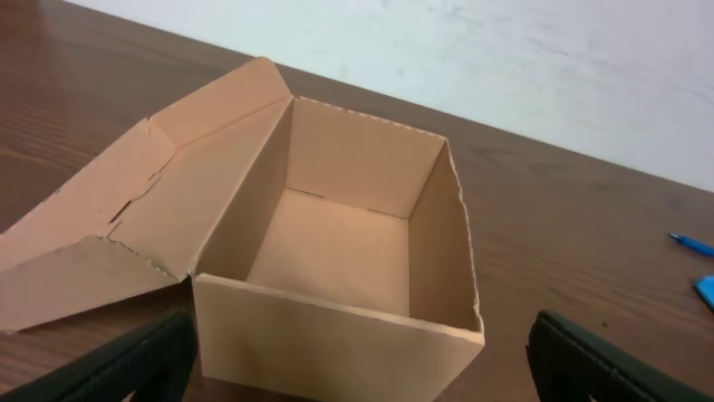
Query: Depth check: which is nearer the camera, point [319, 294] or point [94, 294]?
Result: point [94, 294]
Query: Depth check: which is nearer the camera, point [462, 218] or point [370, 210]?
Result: point [462, 218]
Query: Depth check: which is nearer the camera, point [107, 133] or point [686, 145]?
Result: point [107, 133]
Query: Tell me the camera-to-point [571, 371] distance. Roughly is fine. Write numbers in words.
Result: eight centimetres
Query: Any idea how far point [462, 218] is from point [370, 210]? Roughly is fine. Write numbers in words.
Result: fifteen centimetres
